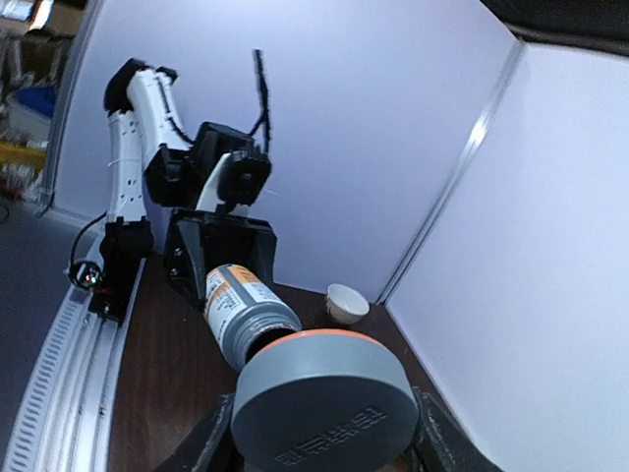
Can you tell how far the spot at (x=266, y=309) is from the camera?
Depth: 19.1 cm.

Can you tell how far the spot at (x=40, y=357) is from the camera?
Depth: 35.1 cm.

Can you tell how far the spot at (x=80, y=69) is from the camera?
Depth: 52.6 cm.

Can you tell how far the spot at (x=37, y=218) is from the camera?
Depth: 59.3 cm.

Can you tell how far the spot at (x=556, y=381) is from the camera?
Depth: 51.4 cm.

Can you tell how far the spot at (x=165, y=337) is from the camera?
Depth: 52.9 cm.

